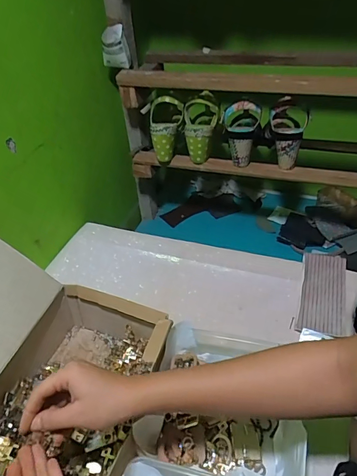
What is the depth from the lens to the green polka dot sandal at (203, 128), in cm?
85.7
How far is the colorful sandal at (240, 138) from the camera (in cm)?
83.5
